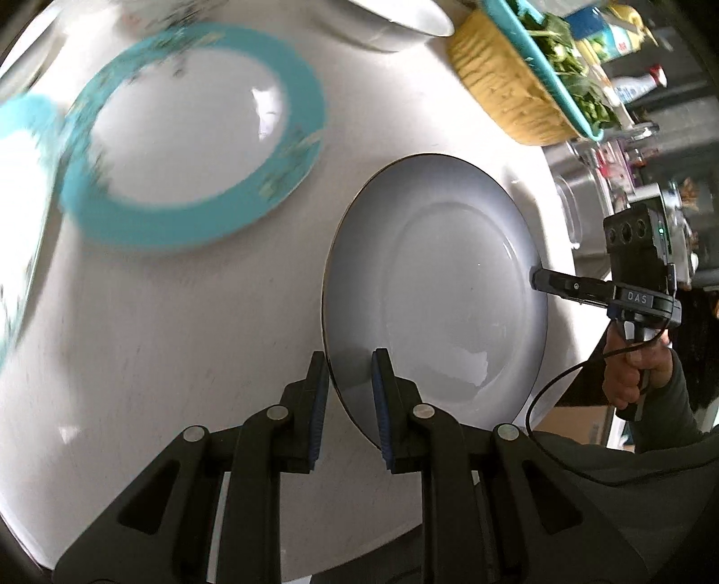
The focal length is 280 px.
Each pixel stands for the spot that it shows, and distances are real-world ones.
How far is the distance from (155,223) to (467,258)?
0.18 m

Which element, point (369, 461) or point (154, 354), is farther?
point (369, 461)

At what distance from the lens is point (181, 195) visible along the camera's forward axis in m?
0.11

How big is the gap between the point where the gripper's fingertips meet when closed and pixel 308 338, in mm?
28

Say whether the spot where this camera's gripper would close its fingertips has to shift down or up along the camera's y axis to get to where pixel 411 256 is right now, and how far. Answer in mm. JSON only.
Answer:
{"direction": "up", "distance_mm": 56}

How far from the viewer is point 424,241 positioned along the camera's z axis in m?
0.17

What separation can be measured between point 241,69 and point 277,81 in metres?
0.03

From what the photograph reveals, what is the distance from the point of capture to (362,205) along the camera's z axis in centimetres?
13.9

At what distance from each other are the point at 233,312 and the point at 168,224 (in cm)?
5.3

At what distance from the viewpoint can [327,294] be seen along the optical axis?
0.420ft

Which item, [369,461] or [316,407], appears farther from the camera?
[369,461]

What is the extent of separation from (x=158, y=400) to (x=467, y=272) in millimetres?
196

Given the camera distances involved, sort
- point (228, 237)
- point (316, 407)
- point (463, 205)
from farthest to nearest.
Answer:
point (463, 205), point (228, 237), point (316, 407)

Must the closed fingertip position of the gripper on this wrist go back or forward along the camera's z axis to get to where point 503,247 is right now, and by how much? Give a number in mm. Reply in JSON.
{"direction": "forward", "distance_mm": 57}

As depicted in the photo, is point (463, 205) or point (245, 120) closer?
point (245, 120)

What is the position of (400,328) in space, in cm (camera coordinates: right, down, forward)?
(2.6, 2.0, 15.6)

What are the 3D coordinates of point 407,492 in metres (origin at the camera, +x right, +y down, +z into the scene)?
(0.040, 0.152, 0.169)

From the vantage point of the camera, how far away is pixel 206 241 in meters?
0.12

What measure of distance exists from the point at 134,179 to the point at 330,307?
123 millimetres

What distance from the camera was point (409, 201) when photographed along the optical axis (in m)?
0.16

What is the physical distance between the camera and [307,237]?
14.1cm

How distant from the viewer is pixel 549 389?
27.8 cm

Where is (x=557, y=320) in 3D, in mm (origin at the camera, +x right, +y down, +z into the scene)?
(259, 36, 288)

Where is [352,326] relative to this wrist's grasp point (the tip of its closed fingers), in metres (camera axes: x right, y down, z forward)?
(-0.001, -0.018, 0.005)

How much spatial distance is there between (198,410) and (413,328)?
12.6cm

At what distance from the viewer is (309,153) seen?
0.462 ft

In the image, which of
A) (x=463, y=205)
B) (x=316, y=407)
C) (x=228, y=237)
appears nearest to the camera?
(x=316, y=407)
